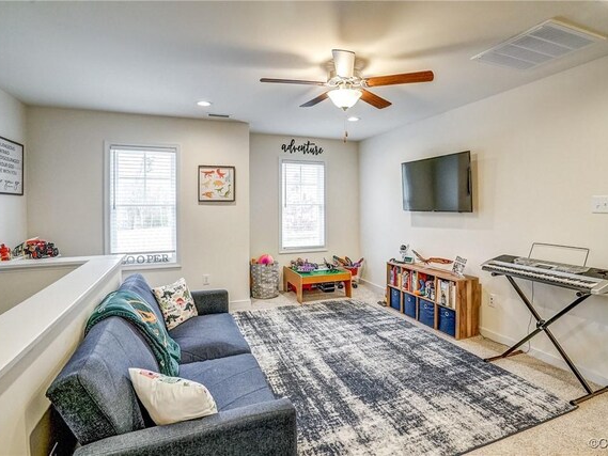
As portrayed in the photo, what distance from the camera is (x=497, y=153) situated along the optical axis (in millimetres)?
3375

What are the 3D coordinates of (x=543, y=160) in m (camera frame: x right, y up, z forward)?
(2.14, 0.60, 2.95)

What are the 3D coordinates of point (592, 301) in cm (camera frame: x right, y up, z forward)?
(227, -58, 259)

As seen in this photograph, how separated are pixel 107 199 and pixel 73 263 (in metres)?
1.41

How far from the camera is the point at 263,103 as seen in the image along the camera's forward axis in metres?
3.67

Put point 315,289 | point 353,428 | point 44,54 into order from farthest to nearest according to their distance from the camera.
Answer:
point 315,289 > point 44,54 > point 353,428

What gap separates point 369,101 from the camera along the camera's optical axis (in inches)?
110

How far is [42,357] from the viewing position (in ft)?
4.21

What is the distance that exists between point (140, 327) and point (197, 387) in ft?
2.19

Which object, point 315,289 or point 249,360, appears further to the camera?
point 315,289

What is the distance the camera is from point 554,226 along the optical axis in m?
2.87

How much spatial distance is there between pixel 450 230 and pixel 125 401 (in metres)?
3.68

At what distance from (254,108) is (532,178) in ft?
9.65

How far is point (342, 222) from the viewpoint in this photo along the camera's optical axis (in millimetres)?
5940

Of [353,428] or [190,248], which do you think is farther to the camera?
[190,248]

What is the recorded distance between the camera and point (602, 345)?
2542 mm

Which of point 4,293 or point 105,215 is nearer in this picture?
point 4,293

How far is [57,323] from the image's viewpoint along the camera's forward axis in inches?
53.0

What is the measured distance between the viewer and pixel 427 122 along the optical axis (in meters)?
4.27

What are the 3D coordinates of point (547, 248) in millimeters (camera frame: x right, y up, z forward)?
(2161, -179, 2923)

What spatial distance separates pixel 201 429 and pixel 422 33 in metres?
2.49

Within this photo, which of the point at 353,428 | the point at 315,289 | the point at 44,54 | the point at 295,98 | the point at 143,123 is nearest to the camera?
the point at 353,428

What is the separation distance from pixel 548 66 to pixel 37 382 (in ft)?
12.3
